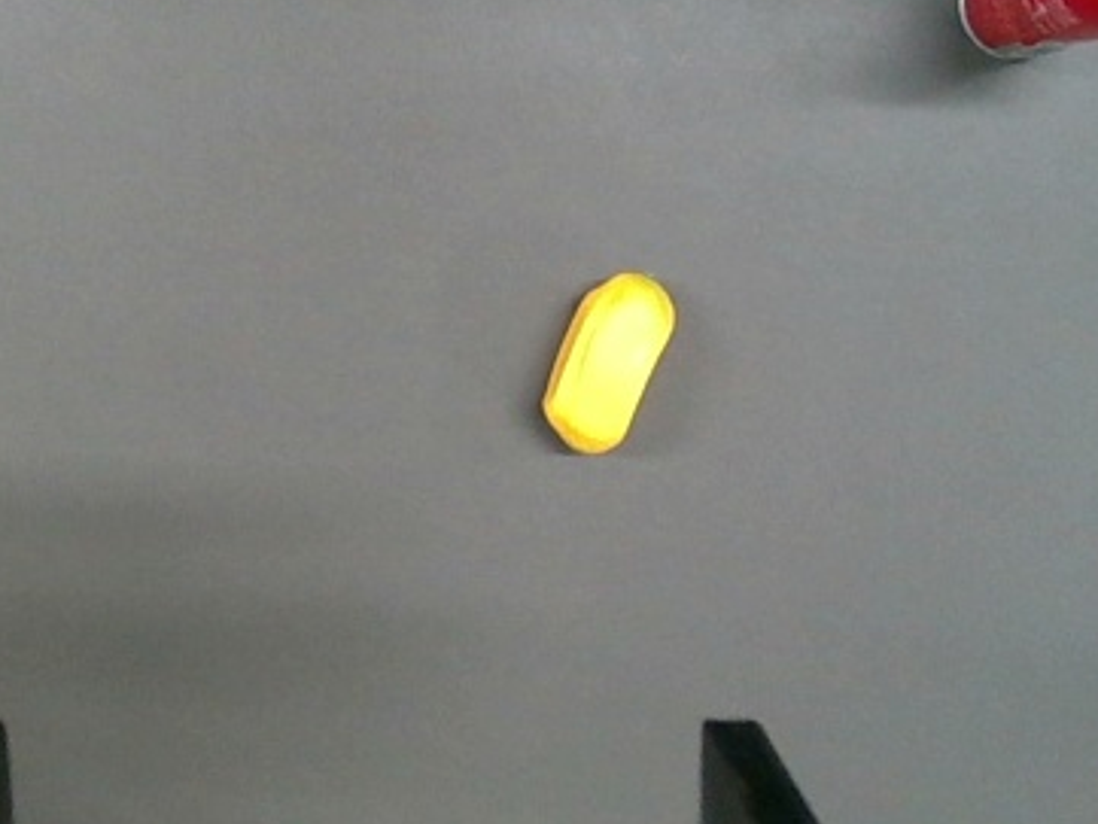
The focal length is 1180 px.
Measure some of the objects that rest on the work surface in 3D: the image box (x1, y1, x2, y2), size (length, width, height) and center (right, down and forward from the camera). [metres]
- yellow block: [544, 271, 675, 453]; [0.080, 0.040, 0.043]; [0.024, -0.024, 0.533] m

